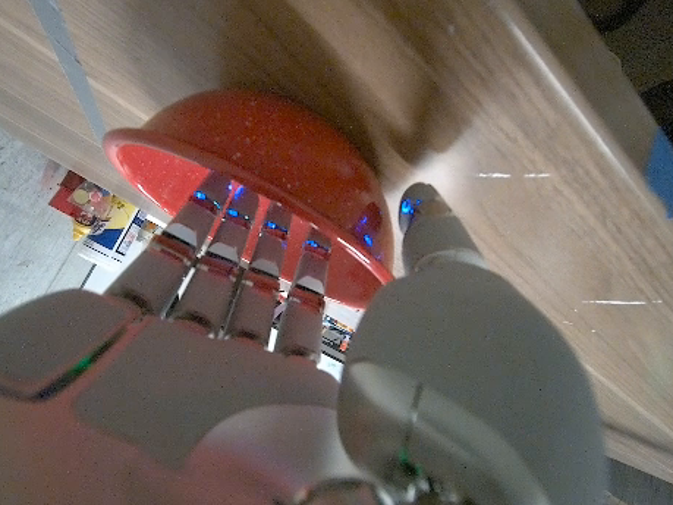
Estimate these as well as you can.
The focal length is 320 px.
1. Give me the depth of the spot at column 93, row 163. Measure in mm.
455
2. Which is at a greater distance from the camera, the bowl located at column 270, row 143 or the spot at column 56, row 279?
spot at column 56, row 279
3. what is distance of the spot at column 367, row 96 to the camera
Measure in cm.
12.9
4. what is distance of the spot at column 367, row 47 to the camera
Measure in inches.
4.3
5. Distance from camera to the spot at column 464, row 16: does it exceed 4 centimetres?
Yes.
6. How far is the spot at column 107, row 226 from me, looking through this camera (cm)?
84.8
